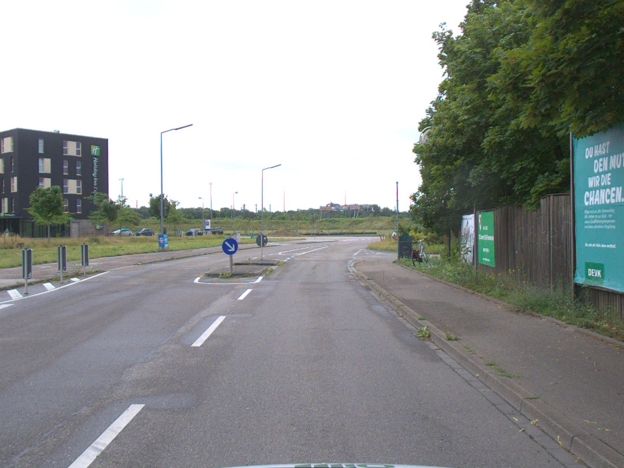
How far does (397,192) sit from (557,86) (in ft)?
73.8

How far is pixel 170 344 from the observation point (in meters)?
8.61

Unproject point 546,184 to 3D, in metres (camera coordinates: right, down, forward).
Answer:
(4.72, -0.94, 12.67)

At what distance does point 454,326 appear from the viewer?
979cm

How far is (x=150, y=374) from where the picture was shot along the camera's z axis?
685 cm

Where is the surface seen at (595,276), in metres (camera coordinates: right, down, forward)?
(4.58, 0.66, 10.19)

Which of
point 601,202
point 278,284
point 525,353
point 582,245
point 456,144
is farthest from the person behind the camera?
point 278,284

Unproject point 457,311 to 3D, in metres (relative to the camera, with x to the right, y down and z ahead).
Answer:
(2.66, 1.34, 11.52)

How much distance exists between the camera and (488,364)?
692 centimetres

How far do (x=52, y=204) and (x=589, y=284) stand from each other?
55.7 meters

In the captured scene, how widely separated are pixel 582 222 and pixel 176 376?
7.29 m

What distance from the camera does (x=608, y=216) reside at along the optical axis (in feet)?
31.9

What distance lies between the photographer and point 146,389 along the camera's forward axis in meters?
6.26

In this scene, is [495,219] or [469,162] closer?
[469,162]

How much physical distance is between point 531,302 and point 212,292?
852cm

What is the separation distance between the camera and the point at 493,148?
1332 cm

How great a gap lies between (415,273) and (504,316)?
36.5ft

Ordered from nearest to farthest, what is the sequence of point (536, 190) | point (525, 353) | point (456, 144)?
1. point (525, 353)
2. point (536, 190)
3. point (456, 144)

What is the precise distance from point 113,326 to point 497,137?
8.58 m

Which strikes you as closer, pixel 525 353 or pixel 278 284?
pixel 525 353

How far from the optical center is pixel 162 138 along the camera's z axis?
150 ft

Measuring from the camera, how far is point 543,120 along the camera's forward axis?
21.2 ft

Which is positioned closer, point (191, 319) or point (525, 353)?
point (525, 353)
